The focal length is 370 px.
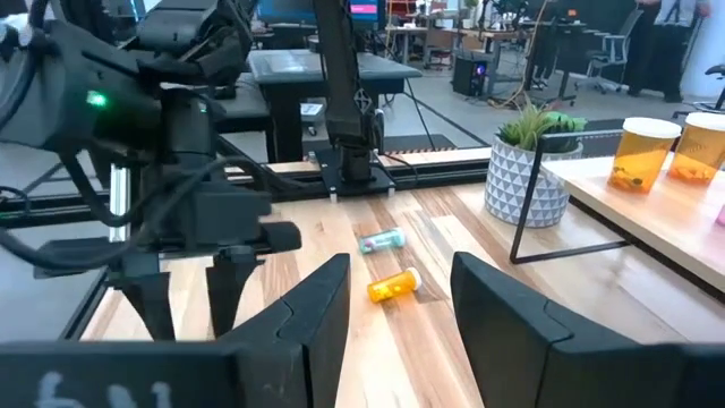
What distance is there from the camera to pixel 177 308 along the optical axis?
423 millimetres

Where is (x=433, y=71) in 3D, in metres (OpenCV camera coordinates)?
(0.946, -1.932, 5.307)

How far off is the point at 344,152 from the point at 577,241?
1.319 ft

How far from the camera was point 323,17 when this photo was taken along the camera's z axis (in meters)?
0.498

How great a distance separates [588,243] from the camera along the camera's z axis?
1.838 feet

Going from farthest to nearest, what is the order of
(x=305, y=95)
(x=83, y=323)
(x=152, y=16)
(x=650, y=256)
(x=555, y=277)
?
(x=305, y=95) → (x=650, y=256) → (x=555, y=277) → (x=83, y=323) → (x=152, y=16)

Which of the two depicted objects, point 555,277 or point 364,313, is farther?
point 555,277

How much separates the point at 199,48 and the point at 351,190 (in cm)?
40.9

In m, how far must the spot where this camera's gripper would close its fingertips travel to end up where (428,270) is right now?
0.397

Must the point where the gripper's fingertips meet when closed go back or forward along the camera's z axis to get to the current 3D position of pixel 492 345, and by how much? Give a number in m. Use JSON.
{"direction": "back", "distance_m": 0.032}

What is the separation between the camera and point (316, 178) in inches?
27.49

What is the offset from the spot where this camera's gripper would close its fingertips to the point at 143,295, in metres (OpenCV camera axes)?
(-0.167, 0.044, 0.142)

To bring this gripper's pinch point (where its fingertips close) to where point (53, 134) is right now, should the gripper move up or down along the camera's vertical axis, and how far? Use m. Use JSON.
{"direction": "up", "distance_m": 0.057}

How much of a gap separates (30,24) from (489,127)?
365.7cm

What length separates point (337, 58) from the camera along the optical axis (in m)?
0.529

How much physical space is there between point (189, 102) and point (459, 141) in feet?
10.214

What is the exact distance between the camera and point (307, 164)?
782 millimetres

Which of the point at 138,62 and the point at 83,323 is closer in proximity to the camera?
the point at 138,62

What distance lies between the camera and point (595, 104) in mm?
4050

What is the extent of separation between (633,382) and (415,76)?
1.091 m

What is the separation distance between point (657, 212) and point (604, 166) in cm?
10.9

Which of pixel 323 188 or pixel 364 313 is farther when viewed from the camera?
pixel 323 188

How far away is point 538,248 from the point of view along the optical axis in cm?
54.3

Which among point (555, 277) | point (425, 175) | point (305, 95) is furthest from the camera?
point (305, 95)

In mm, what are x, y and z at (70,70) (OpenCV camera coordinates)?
(-163, -74, 199)

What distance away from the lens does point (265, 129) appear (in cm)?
100.7

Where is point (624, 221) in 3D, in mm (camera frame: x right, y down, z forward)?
(236, 15, 333)
